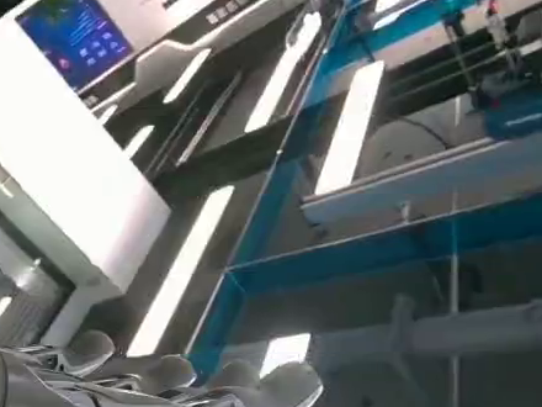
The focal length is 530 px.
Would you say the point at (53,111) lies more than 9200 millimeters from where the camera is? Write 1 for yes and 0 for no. 0
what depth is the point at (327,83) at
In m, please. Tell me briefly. Looking through the camera, the point at (327,83) is about 4.49 meters away.
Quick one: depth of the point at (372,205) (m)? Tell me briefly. The estimated depth of the point at (372,205) from the camera is 2.83 meters.
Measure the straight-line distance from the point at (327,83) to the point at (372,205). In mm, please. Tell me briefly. The point at (327,83) and the point at (372,205) sit about 1925 millimeters from each other.
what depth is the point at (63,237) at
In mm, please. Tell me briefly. Measured from the camera, the point at (63,237) is 3579 millimeters away.
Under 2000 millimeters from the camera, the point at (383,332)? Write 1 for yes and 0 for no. 0
